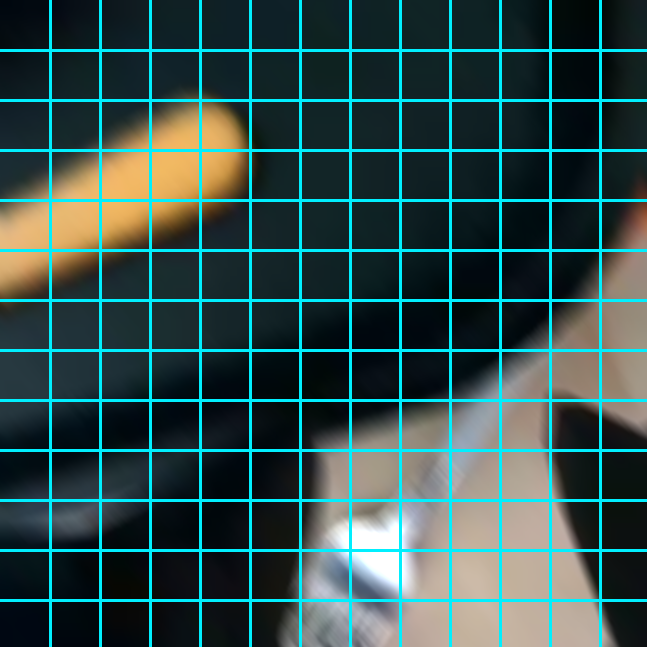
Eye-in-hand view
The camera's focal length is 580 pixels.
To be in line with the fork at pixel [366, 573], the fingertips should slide 18 mm left.
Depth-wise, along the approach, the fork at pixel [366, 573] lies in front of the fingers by 17 mm.
